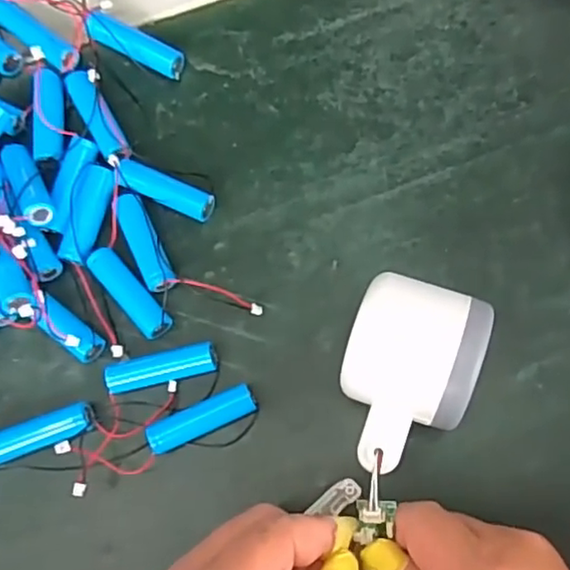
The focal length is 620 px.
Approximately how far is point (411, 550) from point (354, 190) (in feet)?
0.594

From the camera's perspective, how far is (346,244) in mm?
321

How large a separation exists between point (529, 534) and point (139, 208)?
0.238m

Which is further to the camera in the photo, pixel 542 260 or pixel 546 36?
pixel 546 36

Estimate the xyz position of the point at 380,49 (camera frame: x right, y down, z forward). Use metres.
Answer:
(0.054, -0.129, 0.349)

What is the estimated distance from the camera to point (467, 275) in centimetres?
30.7

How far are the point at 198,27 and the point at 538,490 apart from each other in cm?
30.1

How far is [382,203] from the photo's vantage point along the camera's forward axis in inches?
12.77

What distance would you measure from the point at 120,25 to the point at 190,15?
4.0 centimetres

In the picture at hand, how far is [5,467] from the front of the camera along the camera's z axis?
303 millimetres

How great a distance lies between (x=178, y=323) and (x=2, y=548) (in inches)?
5.12

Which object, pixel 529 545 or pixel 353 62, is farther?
pixel 353 62

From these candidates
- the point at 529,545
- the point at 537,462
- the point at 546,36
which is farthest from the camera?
the point at 546,36

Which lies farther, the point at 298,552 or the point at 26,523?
the point at 26,523

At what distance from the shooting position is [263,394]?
30.4cm

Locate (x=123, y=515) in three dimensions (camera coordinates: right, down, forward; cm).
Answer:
(-7.4, 10.8, 29.5)

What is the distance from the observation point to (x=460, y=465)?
28.3 centimetres

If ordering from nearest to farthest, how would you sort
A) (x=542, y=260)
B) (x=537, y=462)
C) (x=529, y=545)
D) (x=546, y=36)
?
(x=529, y=545)
(x=537, y=462)
(x=542, y=260)
(x=546, y=36)

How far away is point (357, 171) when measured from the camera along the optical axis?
331 millimetres

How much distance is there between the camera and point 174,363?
30.1 centimetres

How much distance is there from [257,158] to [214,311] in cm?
8.5

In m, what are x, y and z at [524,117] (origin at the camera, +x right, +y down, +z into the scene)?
(0.129, -0.089, 0.328)

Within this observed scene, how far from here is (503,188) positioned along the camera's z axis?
1.047 feet
